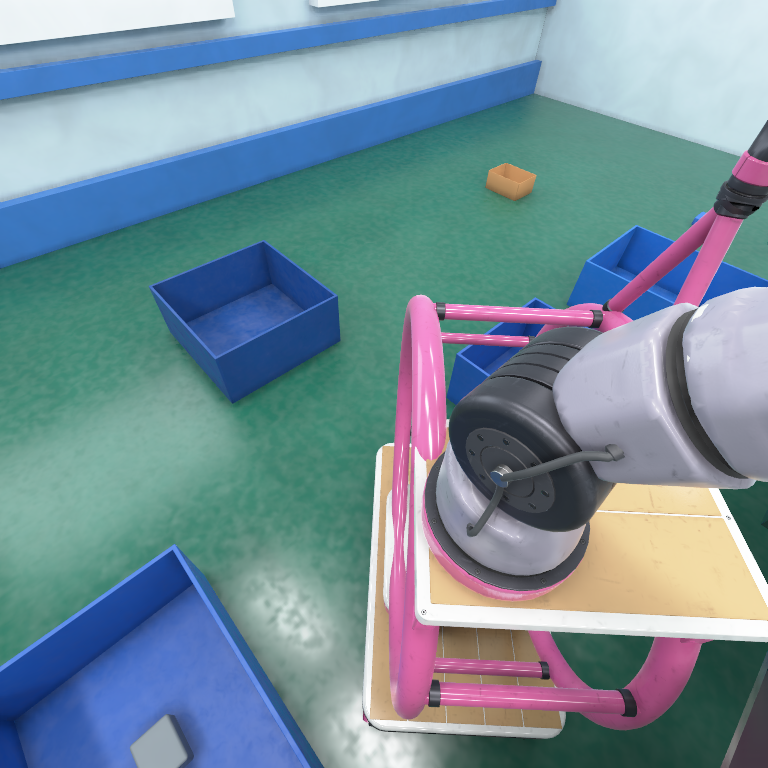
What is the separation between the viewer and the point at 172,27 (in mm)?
2378

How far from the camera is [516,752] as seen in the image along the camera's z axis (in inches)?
44.20

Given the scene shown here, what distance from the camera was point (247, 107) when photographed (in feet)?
9.49

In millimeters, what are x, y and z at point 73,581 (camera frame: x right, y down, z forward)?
(-992, 631, 1358)

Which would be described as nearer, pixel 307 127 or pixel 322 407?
pixel 322 407

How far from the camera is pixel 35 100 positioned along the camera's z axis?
7.127 ft

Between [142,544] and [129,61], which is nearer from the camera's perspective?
[142,544]

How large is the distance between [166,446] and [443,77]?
4043mm

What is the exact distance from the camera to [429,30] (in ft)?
11.55

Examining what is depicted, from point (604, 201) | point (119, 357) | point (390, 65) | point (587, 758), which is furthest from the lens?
point (390, 65)

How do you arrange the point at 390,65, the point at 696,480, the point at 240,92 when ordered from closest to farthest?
the point at 696,480, the point at 240,92, the point at 390,65

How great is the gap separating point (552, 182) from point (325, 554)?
3267 millimetres

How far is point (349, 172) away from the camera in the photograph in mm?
3348

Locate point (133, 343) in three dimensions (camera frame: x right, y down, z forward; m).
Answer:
(-1.211, -0.196, 2.053)

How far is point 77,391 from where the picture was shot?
185.3 centimetres

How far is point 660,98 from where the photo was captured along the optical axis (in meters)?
4.02

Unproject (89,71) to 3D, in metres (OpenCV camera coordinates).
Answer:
(-1.517, -1.610, 2.189)

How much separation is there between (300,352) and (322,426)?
387 mm

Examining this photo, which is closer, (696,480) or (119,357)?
(696,480)

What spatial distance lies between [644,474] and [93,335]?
2.43 metres

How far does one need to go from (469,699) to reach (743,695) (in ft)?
3.88

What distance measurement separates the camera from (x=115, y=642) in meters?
1.23

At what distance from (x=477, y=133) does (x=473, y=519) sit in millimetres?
4432
